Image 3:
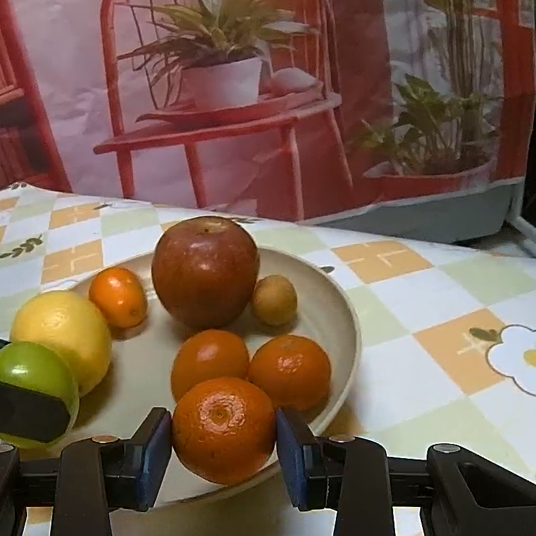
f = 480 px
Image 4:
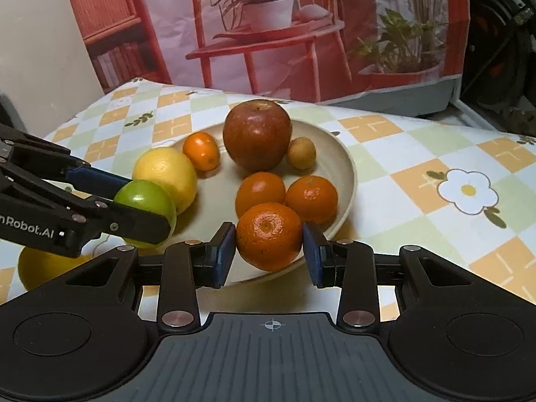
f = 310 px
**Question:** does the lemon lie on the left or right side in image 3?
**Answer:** left

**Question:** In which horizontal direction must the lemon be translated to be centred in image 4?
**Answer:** right

